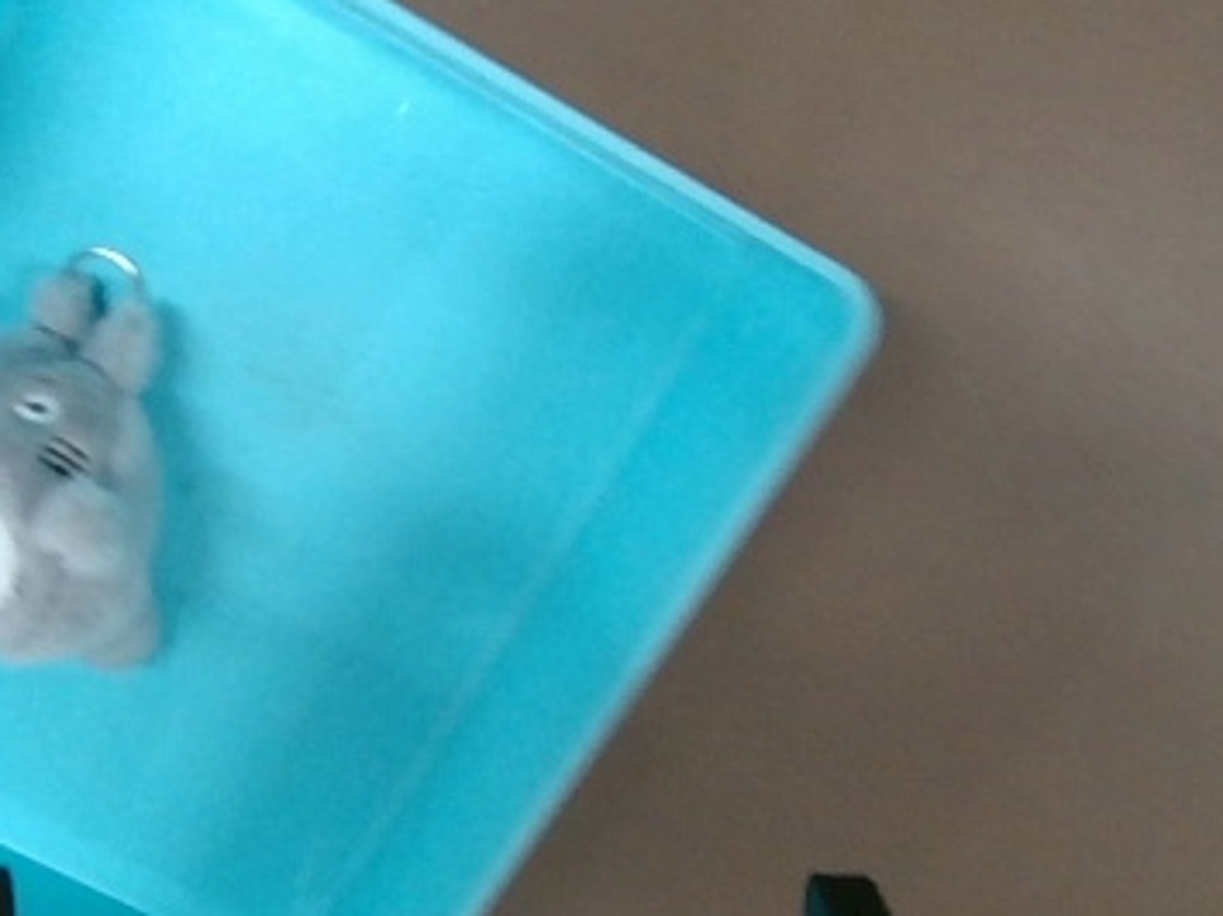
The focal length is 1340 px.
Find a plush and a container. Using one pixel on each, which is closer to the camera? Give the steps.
Plush: pixel (15, 511), depth ≈ 34.5 cm
Container: pixel (415, 463), depth ≈ 41.9 cm
Compare the depths: 34.5 < 41.9
Closer to the camera: plush
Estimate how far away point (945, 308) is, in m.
0.41
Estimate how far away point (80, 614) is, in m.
0.36
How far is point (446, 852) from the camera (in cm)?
39.1
